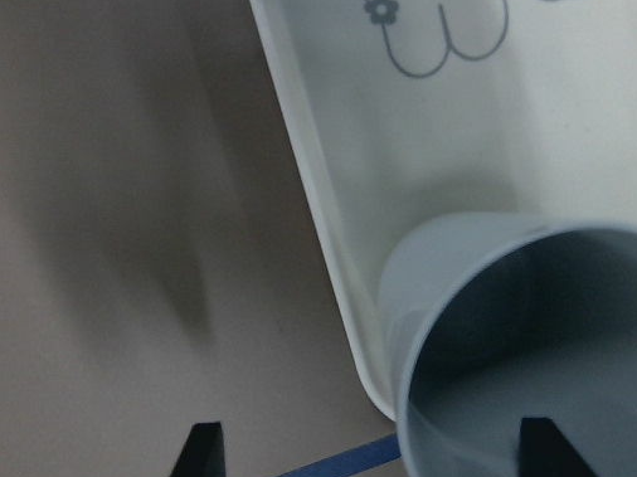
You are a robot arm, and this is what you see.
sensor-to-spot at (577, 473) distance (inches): 4.7
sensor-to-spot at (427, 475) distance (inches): 5.4
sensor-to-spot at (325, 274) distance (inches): 8.0
